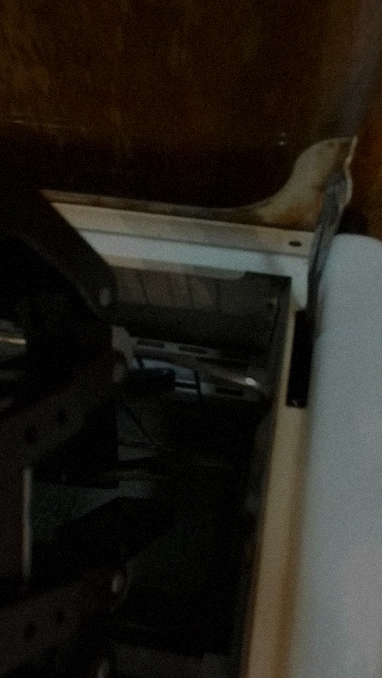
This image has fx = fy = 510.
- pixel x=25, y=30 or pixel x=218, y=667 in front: pixel x=25, y=30
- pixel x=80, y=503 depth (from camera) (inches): 14.2
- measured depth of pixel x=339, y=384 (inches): 5.6
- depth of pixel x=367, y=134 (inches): 6.0
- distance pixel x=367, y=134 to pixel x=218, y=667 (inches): 8.2
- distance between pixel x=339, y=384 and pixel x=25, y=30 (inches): 5.0
